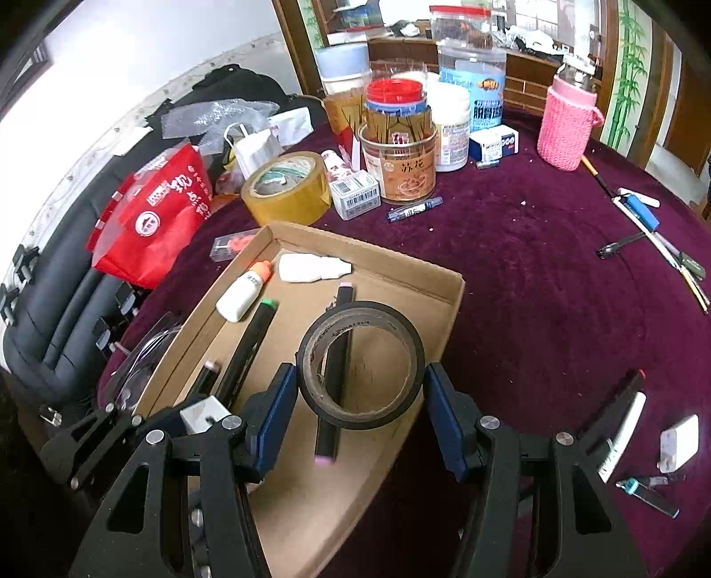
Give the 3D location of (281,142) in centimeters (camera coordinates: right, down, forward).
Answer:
(-29.2, -61.2, 90.1)

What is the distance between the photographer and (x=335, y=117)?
0.902 feet

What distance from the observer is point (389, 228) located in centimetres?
28.3

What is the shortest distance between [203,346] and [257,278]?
3.47 inches

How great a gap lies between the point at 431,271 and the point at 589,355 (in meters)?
0.171

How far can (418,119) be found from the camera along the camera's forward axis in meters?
0.214

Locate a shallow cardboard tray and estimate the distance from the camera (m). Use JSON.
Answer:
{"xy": [400, 267], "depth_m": 0.218}

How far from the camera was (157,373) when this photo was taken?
0.652 feet

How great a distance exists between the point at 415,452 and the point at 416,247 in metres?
0.188

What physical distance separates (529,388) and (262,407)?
199 millimetres

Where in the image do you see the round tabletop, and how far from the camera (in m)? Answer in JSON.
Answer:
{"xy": [533, 276], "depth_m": 0.226}

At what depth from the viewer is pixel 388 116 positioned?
0.689ft

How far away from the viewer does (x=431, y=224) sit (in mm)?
276

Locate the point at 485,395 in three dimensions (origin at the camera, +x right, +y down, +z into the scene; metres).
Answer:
(0.100, 0.073, 0.186)

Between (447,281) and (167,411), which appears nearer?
(167,411)

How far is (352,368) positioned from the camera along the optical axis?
0.677 feet

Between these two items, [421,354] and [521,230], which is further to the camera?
[521,230]

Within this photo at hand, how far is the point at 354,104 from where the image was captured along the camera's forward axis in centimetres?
25.4

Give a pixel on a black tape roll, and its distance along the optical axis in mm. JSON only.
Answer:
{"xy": [360, 363], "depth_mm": 207}

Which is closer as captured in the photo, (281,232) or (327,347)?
(327,347)
